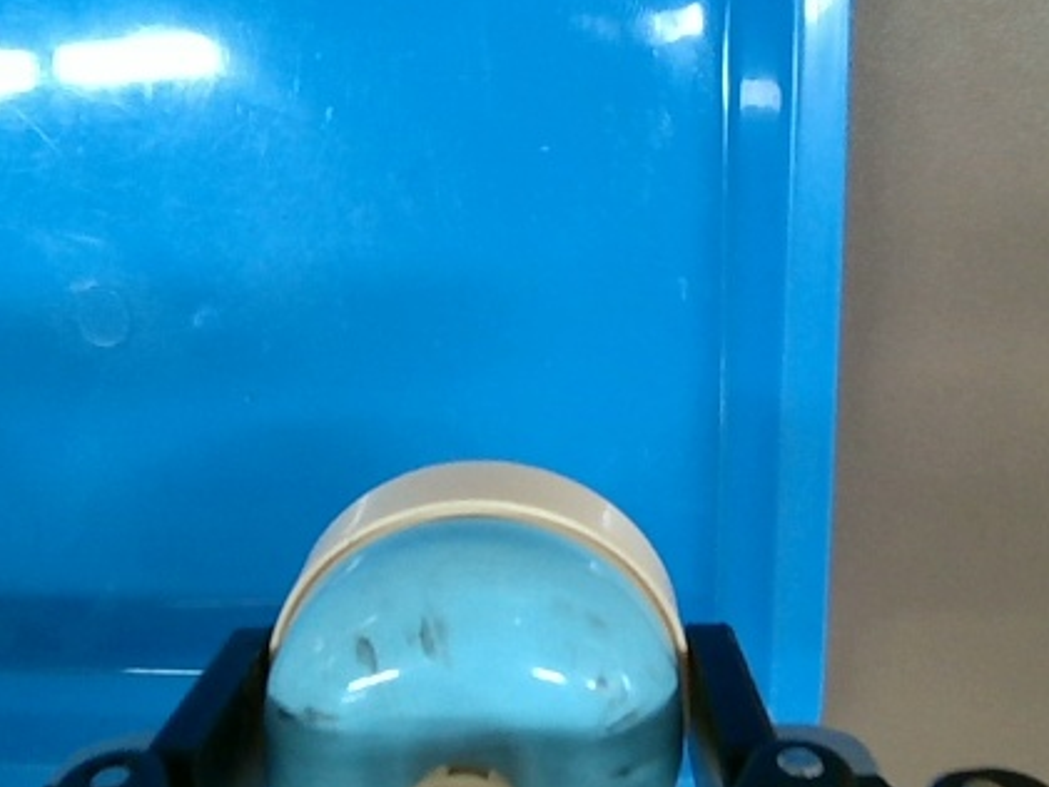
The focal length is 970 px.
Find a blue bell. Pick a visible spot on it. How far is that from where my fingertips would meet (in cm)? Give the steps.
Where the fingertips would meet: at (480, 663), depth ≈ 16.4 cm
Blue bell: at (464, 621), depth ≈ 12.0 cm
Forward = object depth - fingertip depth = 12.0 - 16.4 = -4.4 cm
Right of the fingertips ≈ 0.1 cm
Down from the fingertips ≈ -2.1 cm
Straight-line distance = sqrt(forward^2 + right^2 + down^2) = sqrt((-4.4)^2 + 0.1^2 + (-2.1)^2) = 4.9 cm
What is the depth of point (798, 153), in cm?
22.4
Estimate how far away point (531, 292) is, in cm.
25.8
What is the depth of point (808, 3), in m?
0.22
